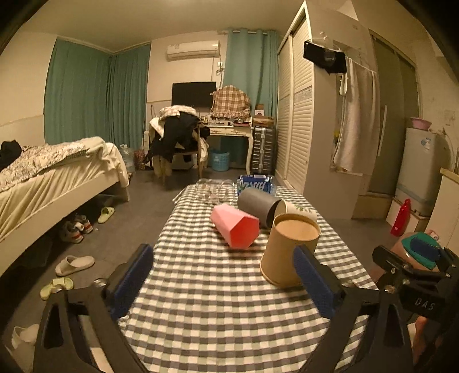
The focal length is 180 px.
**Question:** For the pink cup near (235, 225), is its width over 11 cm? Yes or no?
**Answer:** no

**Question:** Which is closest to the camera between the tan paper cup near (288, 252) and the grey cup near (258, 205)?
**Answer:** the tan paper cup

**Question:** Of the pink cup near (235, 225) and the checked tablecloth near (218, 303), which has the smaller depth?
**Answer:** the checked tablecloth

